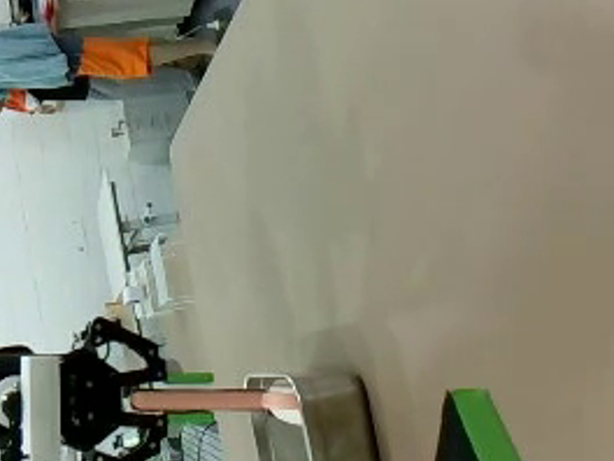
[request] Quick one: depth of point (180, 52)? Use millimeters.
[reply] Roughly 4197 mm from the viewpoint.
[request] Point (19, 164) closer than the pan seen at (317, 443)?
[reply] no
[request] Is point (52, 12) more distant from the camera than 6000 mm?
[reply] no
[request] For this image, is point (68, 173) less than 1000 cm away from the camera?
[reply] yes
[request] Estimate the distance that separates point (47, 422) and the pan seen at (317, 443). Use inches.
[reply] Estimated: 7.6 in.
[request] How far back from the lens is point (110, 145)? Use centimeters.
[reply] It's about 474.4 cm away.
